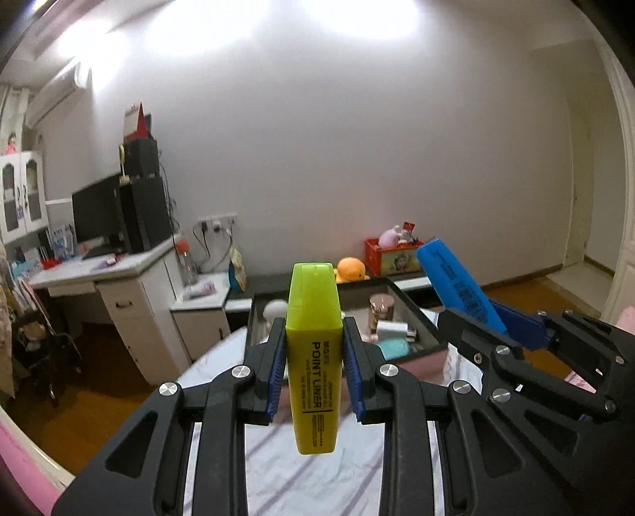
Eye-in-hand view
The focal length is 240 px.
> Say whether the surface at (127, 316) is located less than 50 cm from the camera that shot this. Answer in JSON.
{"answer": false}
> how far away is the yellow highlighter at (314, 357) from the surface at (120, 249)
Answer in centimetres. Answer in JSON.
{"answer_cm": 143}
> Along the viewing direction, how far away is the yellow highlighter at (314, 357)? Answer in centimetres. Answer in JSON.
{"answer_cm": 11}
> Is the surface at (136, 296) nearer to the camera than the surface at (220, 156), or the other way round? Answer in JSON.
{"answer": "surface at (136, 296)"}
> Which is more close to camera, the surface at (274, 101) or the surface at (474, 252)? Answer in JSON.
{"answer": "surface at (274, 101)"}
